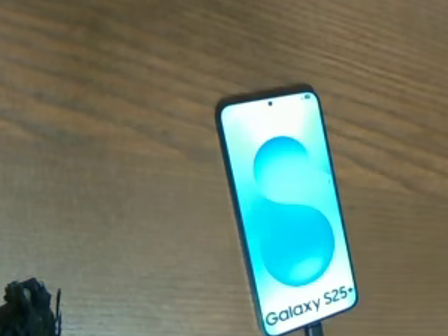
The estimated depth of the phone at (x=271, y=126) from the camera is 32.2 centimetres.
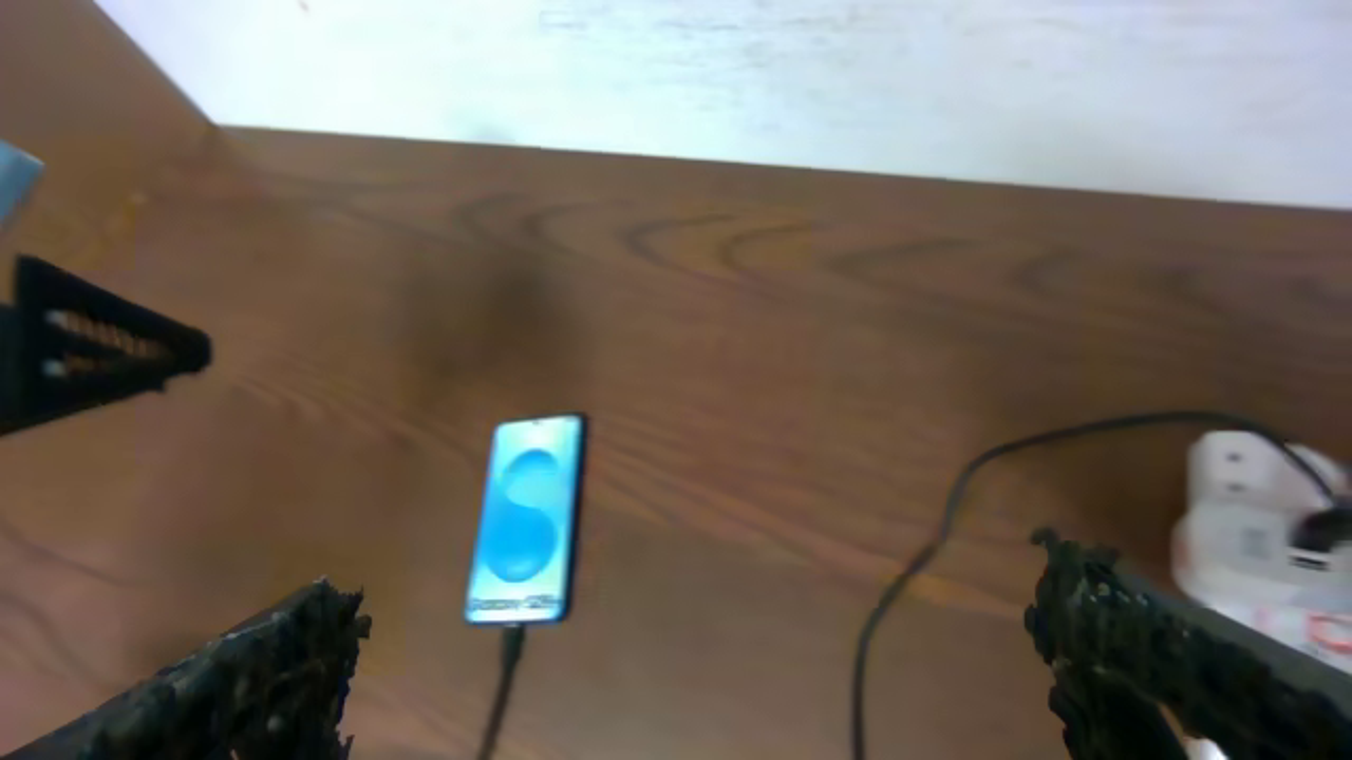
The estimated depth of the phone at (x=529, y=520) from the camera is 49.9 centimetres.
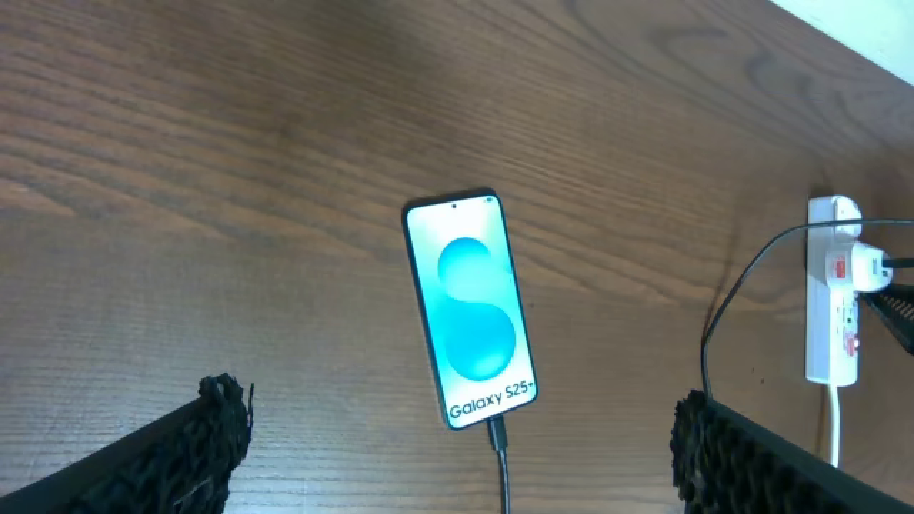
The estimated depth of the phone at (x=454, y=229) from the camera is 32.2 centimetres.
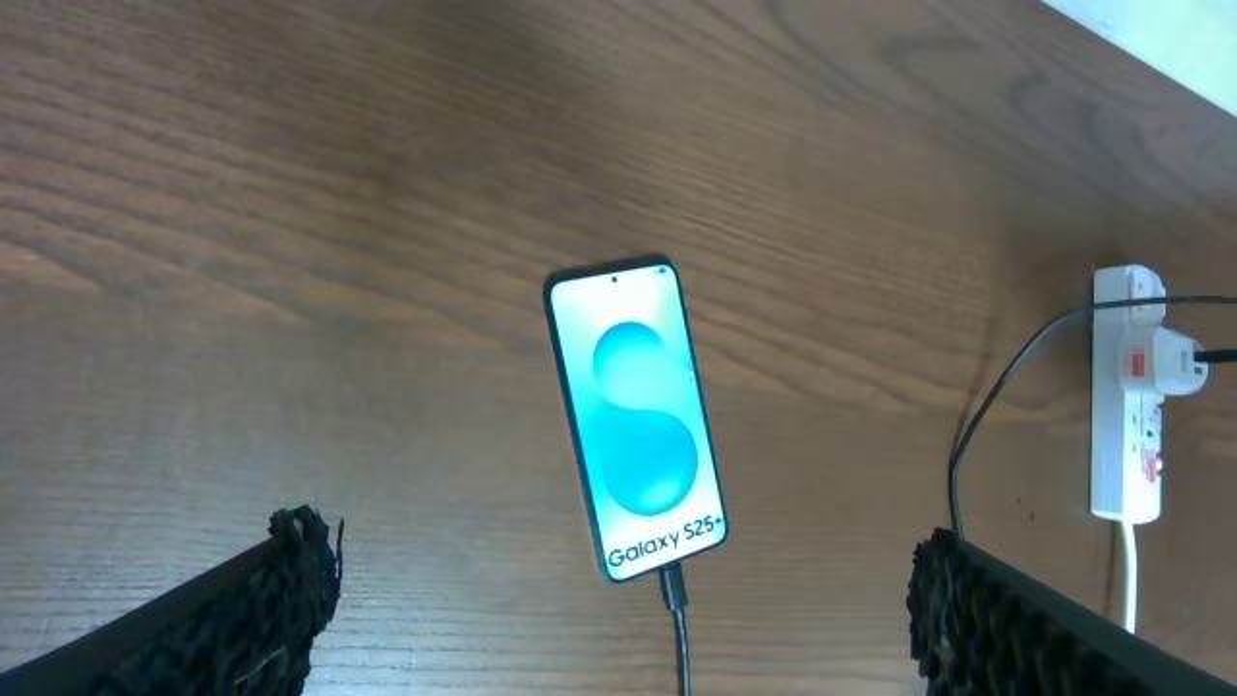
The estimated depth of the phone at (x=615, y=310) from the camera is 32.2 centimetres.
